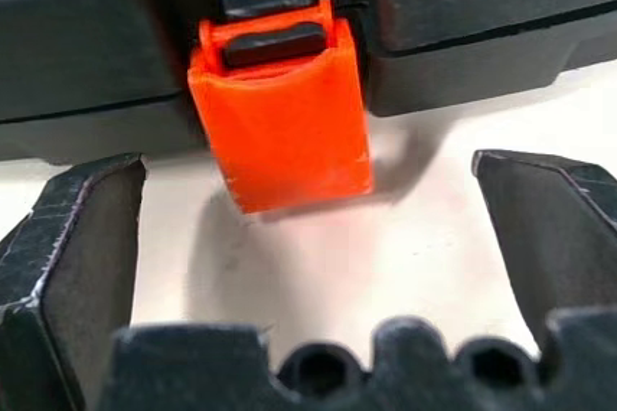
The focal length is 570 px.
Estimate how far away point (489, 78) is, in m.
0.111
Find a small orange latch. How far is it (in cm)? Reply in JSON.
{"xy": [280, 120], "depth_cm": 9.4}
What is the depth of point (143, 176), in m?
0.102
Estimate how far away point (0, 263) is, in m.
0.064
